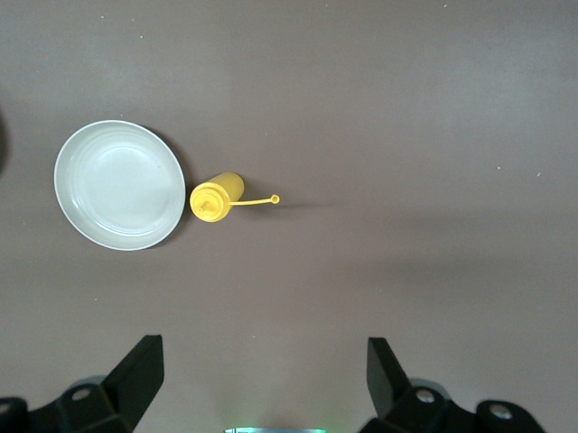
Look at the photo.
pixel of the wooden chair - Not in frame
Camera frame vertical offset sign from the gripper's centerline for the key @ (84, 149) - Not found
the yellow squeeze bottle distance (gripper tips) - 259 millimeters
